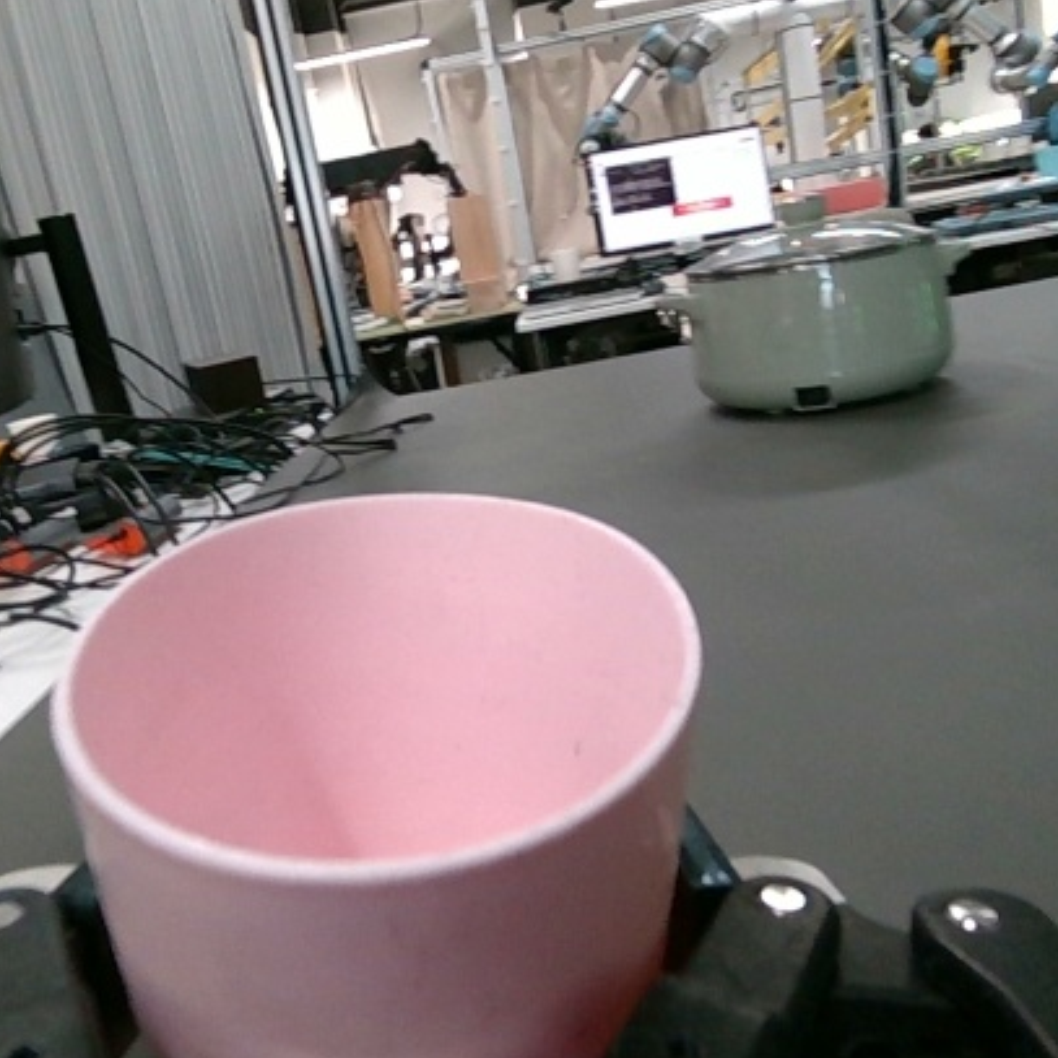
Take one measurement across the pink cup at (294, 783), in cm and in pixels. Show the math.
Actual size ≈ 5.6 cm
Edges: (71, 783), (682, 783)
Apparent size = 682 - 71 = 611 px
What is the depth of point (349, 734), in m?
0.140
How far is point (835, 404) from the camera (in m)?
0.901
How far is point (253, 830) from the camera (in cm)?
13.1
